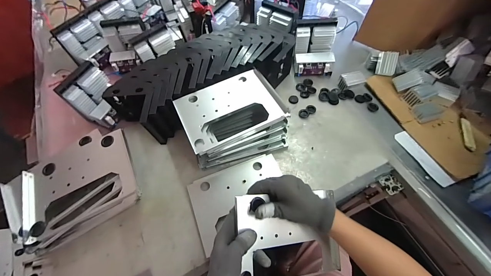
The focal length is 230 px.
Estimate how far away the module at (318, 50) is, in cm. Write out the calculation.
Opposite edges: (315, 17), (315, 75)
Physical span ≈ 15.7 cm
Span in the image = 75 - 17 = 58 px
Depth = focal length · physical span / span in the image = 230 · 15.7 / 58 = 62.3 cm
